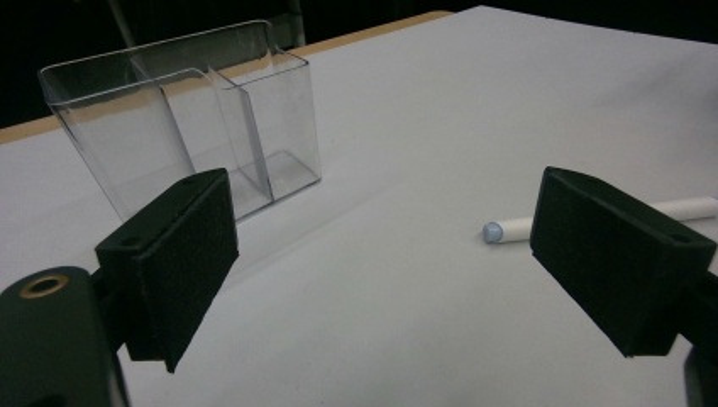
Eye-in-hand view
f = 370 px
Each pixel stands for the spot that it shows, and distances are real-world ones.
The estimated distance from the spot at x=202, y=262 to the spot at x=346, y=219 is 6 in.
The scene depth at the spot at x=346, y=219 is 10 in.
The scene depth at the spot at x=522, y=329 is 7 in.
The spot at x=373, y=34 lies at roughly 25 in from the camera.
Between the spot at x=349, y=53 and the spot at x=373, y=34, the distance is 6 in.
The spot at x=143, y=194 is at a depth of 8 in.
Relative to the camera, the spot at x=349, y=53 sits at a depth of 20 in.
